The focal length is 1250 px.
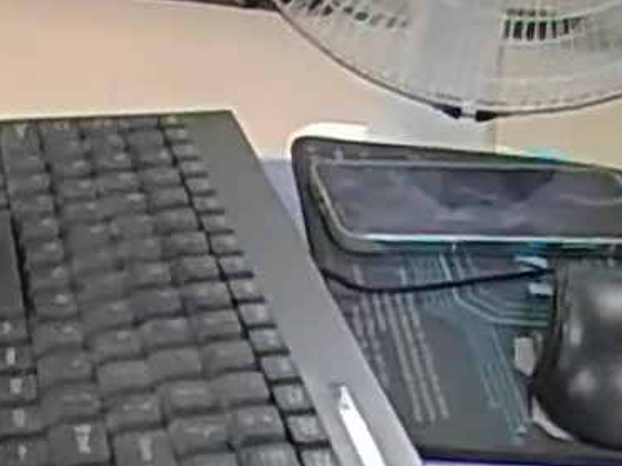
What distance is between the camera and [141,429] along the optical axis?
0.392 meters

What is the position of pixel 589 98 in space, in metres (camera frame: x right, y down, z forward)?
(0.222, -0.108, 1.021)

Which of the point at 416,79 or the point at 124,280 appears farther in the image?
the point at 416,79

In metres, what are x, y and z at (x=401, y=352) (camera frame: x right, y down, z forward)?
(0.035, 0.047, 0.494)

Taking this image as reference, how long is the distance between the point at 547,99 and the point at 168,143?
50.8 cm

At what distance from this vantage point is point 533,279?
0.556 meters

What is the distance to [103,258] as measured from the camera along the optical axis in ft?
1.567

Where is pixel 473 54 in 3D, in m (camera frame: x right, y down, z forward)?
(0.124, -0.137, 0.977)

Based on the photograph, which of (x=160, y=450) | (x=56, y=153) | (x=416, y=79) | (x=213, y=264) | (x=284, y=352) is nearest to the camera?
(x=160, y=450)

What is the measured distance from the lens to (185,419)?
39.5 cm

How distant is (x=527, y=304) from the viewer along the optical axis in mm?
543

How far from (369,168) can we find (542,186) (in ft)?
0.273

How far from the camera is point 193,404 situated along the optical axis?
0.401 metres

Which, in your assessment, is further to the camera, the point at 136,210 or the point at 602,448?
the point at 136,210

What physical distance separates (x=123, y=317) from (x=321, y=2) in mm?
583

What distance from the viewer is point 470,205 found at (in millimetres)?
591

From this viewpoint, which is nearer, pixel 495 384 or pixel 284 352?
pixel 284 352

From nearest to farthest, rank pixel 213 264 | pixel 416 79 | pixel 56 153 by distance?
pixel 213 264 < pixel 56 153 < pixel 416 79

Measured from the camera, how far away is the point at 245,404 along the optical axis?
408mm

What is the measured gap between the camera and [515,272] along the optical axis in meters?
0.556

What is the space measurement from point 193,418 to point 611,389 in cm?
16.5

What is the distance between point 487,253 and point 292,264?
11.8cm
